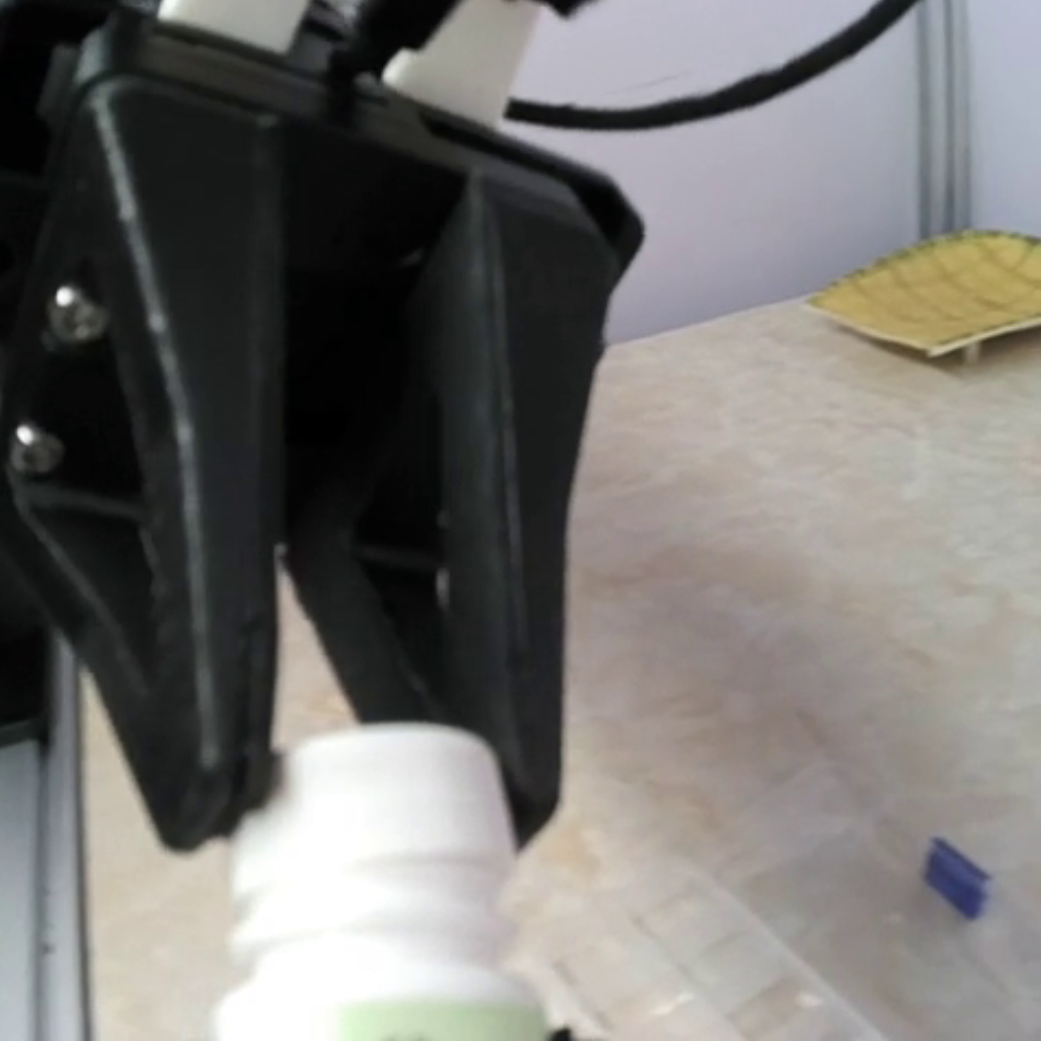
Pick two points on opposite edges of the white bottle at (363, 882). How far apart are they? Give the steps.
Real size ≈ 2.3 cm
Endpoints: (233, 882), (502, 882)
Size in the image = 502 − 233 = 269 px
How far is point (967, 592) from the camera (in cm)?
47.9
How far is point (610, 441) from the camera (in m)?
0.677
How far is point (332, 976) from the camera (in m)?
0.080
